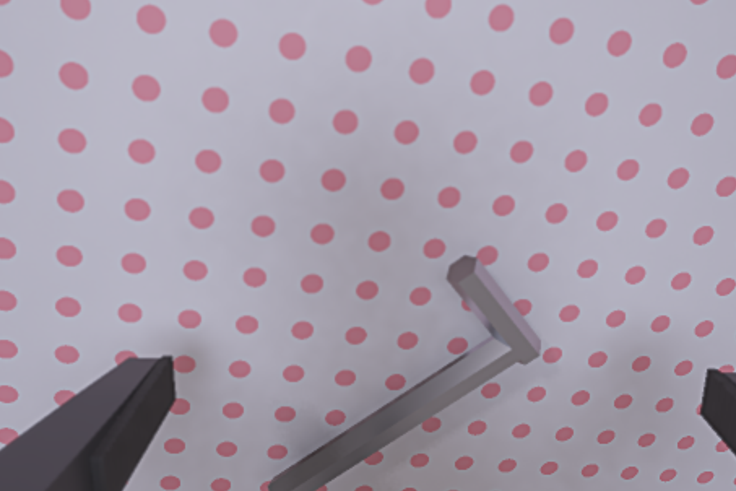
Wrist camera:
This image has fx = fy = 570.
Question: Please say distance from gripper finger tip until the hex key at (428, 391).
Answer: About 1.4 in

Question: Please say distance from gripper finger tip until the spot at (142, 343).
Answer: About 2.7 in

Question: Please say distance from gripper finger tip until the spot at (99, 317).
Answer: About 2.9 in

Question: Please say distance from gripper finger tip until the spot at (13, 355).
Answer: About 3.7 in

